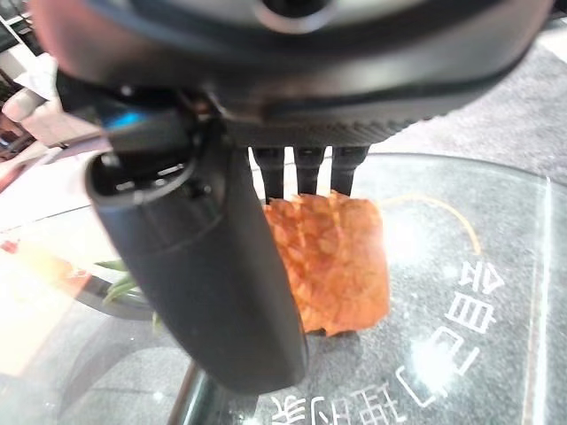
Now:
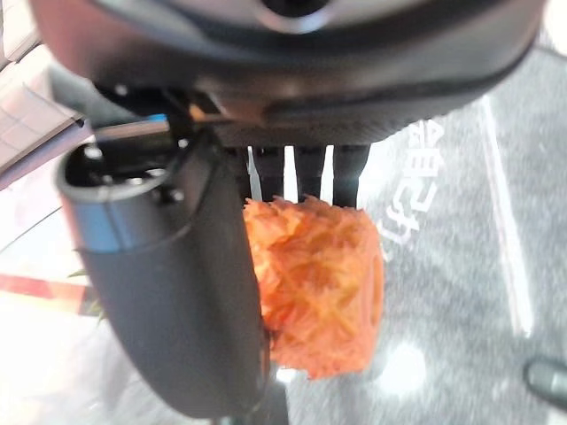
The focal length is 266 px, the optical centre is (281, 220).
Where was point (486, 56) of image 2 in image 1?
on the gripper
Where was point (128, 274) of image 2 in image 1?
moved
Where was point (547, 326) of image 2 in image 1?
out of view
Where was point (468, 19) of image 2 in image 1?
on the gripper
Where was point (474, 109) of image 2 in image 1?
[552, 285]
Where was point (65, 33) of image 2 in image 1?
on the gripper
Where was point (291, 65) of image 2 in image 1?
on the gripper
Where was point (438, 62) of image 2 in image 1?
on the gripper
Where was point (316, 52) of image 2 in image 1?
on the gripper
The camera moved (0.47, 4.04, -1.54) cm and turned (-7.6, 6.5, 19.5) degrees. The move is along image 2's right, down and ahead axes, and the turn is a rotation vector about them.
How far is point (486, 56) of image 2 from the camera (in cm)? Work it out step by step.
In image 1: it moves with the camera, so can't triangulate
Depth: about 4.3 cm
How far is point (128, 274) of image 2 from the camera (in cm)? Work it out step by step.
In image 1: it moved, so can't triangulate
Depth: about 4.7 cm
